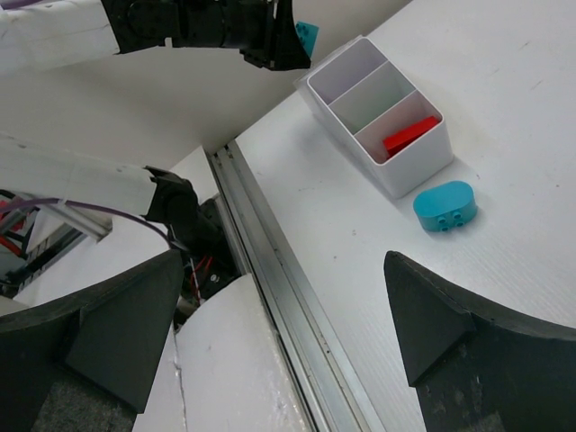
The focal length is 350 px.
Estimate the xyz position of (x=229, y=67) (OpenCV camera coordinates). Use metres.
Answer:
(-0.133, -0.294, 0.709)

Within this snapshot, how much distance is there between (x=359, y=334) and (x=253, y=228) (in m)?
0.25

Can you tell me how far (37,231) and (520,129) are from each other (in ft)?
3.92

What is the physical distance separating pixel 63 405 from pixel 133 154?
754 millimetres

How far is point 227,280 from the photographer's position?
0.51 m

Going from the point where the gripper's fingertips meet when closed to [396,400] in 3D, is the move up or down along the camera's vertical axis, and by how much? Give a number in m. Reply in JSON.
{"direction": "down", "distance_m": 0.155}

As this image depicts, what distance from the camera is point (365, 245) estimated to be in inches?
17.23

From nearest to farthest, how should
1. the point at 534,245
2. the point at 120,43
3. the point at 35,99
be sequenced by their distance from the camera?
1. the point at 534,245
2. the point at 120,43
3. the point at 35,99

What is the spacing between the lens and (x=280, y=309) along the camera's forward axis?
0.46m

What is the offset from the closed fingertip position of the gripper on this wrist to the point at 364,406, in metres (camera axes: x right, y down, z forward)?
(0.072, 0.168, 0.191)

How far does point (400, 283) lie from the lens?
4.98 inches

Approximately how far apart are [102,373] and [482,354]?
90mm

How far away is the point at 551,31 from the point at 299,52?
1.138ft

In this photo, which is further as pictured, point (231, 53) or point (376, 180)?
point (231, 53)

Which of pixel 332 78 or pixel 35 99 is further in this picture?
pixel 35 99

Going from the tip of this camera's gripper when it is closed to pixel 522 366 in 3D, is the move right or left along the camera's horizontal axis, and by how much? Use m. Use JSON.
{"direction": "right", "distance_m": 0.043}

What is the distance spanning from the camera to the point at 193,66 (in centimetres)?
68.4

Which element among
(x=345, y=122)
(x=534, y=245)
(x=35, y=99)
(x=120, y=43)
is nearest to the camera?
(x=534, y=245)

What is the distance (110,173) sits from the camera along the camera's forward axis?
1.381ft

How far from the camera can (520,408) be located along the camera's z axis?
62 millimetres

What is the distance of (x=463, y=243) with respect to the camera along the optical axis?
1.234 ft

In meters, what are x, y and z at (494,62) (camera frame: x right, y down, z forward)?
(0.283, -0.215, 0.497)

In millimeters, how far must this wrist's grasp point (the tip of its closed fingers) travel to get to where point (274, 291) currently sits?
339

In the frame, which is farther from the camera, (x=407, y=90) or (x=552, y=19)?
(x=552, y=19)

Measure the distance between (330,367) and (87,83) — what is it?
63.7cm

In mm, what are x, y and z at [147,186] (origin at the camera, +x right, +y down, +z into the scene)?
(-190, -34, 449)

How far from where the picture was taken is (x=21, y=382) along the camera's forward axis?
0.210 feet
